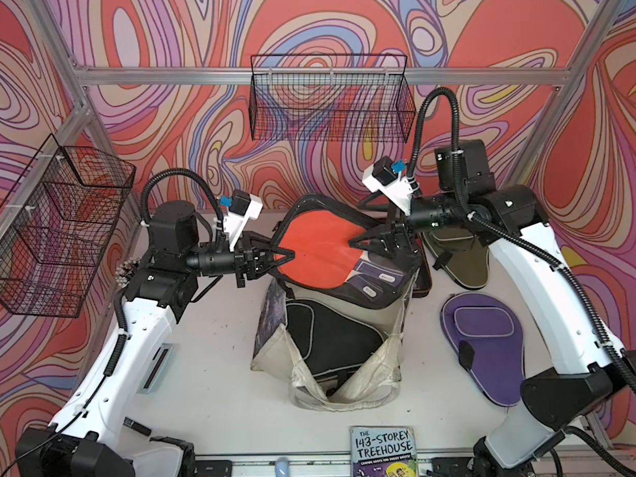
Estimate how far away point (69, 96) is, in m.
0.914
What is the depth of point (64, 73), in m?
0.875
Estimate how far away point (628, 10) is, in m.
0.772
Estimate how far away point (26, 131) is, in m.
0.771
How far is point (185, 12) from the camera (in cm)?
82.4
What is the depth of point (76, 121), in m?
0.888
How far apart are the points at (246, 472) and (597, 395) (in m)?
0.632
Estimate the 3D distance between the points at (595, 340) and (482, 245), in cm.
16.3
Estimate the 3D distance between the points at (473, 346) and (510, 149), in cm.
58.5
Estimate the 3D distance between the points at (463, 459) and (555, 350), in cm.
43.4
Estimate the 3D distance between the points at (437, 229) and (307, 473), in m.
0.555
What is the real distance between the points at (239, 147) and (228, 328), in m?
0.510
